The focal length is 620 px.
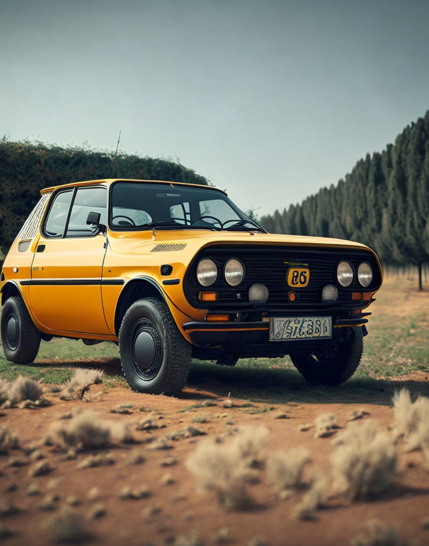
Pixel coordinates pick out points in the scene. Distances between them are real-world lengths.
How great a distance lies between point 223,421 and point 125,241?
241 centimetres

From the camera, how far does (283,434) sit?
3959mm

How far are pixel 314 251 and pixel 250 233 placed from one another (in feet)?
2.22

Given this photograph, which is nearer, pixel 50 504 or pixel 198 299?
pixel 50 504

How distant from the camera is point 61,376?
22.0ft

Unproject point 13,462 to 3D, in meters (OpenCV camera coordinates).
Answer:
(-1.11, 1.04, 3.40)

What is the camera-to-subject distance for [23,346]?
7785 millimetres

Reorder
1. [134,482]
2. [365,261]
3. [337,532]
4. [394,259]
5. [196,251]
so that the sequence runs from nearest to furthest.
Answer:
[337,532] → [134,482] → [196,251] → [365,261] → [394,259]

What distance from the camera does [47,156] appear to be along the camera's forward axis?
12000 millimetres

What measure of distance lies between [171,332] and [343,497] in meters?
2.70

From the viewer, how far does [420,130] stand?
38.2m

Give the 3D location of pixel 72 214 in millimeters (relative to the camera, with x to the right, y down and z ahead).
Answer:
(-1654, -676, 7188)

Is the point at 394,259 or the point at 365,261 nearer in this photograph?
the point at 365,261

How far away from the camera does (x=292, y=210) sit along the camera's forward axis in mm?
60812

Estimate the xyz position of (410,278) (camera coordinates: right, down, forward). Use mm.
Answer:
(13948, 412, 44031)

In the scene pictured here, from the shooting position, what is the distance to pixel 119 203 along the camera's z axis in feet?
21.7

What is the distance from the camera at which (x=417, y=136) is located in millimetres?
38156

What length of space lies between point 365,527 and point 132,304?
3656 mm

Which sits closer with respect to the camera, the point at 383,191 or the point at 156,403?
the point at 156,403

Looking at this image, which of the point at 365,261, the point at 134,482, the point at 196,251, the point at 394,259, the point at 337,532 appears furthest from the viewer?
the point at 394,259

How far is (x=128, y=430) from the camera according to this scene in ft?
12.7

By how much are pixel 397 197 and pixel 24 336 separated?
35.2 meters

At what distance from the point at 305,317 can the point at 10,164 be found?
8072 millimetres
